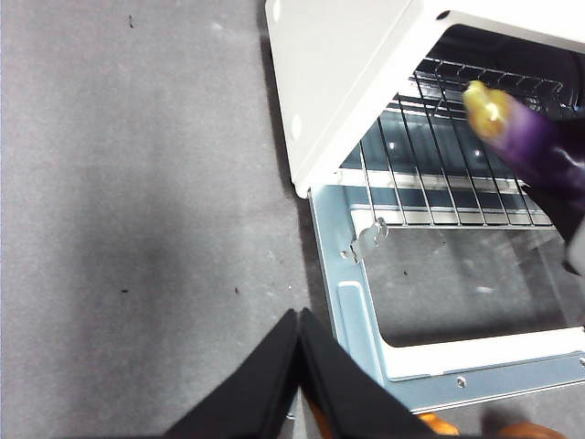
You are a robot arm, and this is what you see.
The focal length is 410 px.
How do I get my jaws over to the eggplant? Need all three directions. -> Right by 15.3 cm / up by 2.0 cm / forward by 16.1 cm.
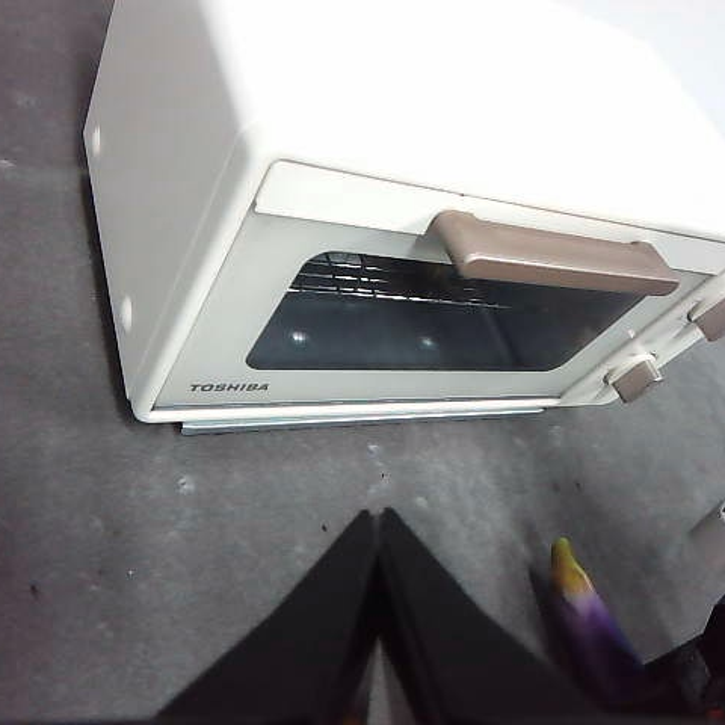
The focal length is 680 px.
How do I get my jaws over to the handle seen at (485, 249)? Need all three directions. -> Right by 4.0 cm / up by 2.0 cm / forward by 15.7 cm.
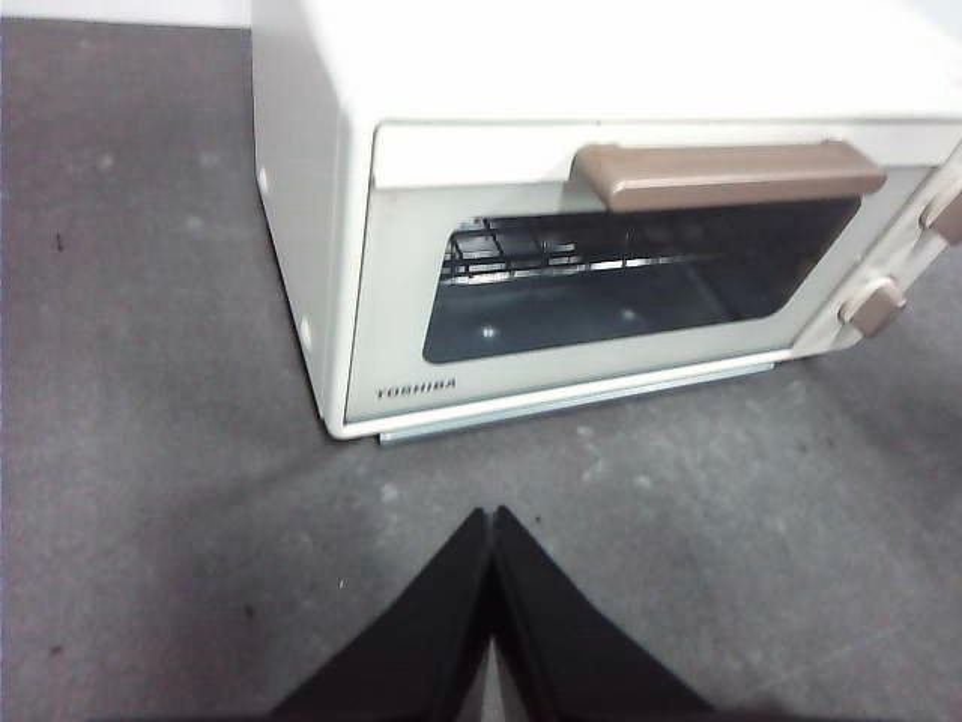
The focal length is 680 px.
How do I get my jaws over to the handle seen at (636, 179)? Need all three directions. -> Right by 4.9 cm / up by 4.7 cm / forward by 14.0 cm.
